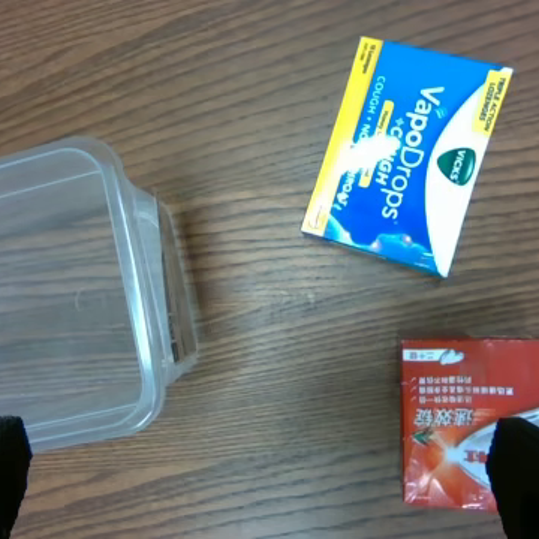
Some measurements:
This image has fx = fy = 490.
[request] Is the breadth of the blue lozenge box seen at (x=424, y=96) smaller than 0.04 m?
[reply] No.
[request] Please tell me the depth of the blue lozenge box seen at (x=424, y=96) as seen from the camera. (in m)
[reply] 0.256 m.
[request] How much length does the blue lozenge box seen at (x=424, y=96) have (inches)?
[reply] 4.4 in.
